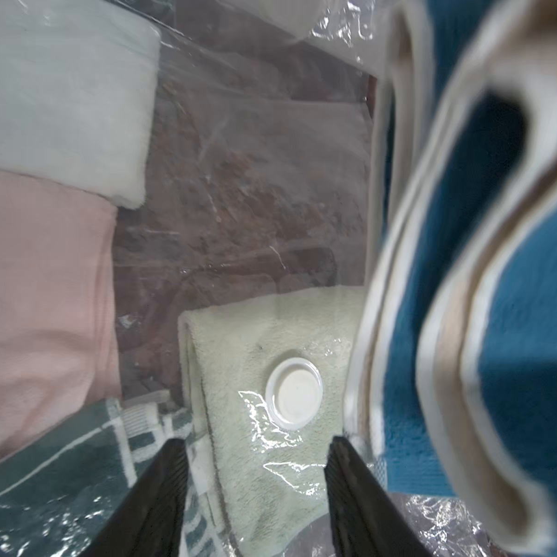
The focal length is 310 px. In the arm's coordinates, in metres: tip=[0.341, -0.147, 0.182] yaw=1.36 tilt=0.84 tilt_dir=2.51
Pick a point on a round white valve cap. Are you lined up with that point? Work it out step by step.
Round white valve cap: at (294, 393)
Where the gripper would land if lowered vertically: (170, 406)
Gap right in the image ≈ 0.107 m
Gap up in the image ≈ 0.006 m
Image right, in the arm's axes = (cos(yaw), sin(yaw)) = (cos(1.36), sin(1.36)) = (0.209, 0.978)
Image up, in the arm's axes = (-sin(yaw), cos(yaw)) = (-0.978, 0.209)
Move = gap right · image right + gap up · image up = 0.107 · (0.209, 0.978) + 0.006 · (-0.978, 0.209) = (0.016, 0.106) m
Target = tip + move = (0.341, -0.147) + (0.016, 0.106) = (0.357, -0.041) m
Distance to move = √(0.016² + 0.106²) = 0.107 m
Lined up (within 0.02 m)? 0.107 ≥ 0.02, so no
